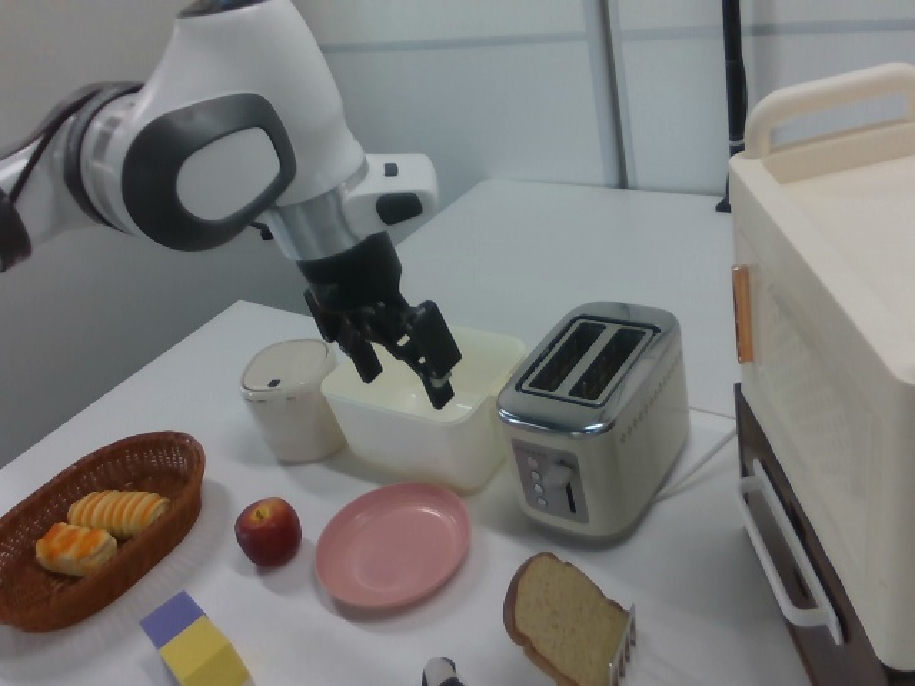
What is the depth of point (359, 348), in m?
0.772
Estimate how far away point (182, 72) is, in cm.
53.5
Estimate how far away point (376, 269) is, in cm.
65.9
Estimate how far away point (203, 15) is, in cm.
54.1
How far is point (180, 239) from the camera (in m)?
0.543
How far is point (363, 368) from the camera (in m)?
0.780
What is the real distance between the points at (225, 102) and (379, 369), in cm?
31.8
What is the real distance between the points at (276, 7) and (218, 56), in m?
0.051
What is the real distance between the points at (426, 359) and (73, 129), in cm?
29.7
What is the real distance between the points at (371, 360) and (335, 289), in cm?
14.1
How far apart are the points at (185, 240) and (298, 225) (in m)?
0.094
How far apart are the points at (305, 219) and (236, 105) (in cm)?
9.9
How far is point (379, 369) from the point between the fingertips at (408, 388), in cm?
4.4
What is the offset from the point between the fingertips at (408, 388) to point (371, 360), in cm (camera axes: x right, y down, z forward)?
-3.5, -2.4, 2.0
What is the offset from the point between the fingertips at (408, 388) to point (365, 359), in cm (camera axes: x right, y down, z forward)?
-3.9, -2.5, 1.5
